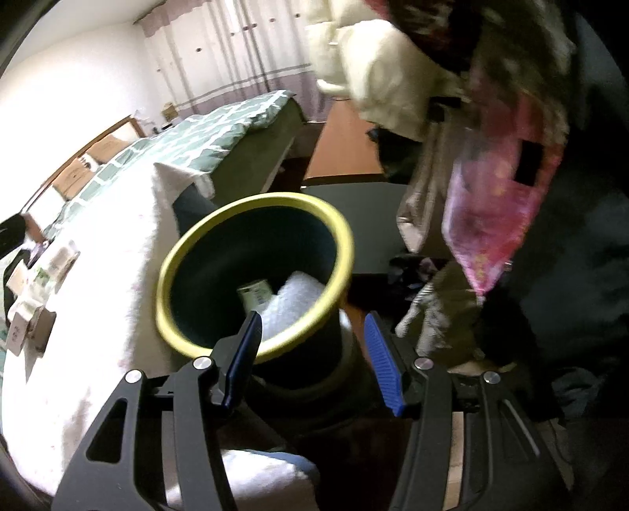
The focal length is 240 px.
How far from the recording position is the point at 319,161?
65.0 cm

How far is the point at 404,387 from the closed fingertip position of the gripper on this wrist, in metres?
0.070

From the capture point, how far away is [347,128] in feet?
2.670

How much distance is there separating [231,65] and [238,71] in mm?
129

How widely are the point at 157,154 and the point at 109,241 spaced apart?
1568mm

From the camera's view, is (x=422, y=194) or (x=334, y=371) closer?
(x=422, y=194)

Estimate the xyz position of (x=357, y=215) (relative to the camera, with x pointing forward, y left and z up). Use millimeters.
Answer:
(628, -122, 111)

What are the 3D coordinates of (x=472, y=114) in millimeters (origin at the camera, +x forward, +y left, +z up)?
(127, -119, 106)

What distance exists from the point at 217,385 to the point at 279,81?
3102 mm

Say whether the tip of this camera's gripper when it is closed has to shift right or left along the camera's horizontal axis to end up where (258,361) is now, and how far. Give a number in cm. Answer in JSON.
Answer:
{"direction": "left", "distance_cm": 4.3}

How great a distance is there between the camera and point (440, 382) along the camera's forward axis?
0.061 meters

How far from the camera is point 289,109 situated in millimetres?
1699

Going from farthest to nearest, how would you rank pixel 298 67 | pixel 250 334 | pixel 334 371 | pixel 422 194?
pixel 298 67 → pixel 334 371 → pixel 422 194 → pixel 250 334

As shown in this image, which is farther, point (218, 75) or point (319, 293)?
point (218, 75)

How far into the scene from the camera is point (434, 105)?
18.3cm

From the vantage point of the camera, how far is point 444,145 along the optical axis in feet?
0.614

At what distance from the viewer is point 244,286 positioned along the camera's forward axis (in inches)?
14.81

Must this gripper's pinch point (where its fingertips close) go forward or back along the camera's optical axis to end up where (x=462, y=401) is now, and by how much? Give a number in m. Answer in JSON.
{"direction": "back", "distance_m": 0.072}

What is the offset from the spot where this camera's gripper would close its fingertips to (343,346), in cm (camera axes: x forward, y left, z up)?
(28.8, -5.6, -12.6)

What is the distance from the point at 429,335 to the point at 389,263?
37.2 centimetres

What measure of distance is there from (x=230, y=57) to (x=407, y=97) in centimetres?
317.6

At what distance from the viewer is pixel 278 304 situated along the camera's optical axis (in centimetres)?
31.3

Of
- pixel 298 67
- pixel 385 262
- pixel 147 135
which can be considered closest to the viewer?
pixel 385 262

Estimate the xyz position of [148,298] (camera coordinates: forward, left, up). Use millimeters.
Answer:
(217, 179, -46)

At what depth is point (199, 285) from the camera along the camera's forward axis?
1.048ft

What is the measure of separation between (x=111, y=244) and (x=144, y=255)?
0.286ft

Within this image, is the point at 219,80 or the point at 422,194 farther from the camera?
the point at 219,80
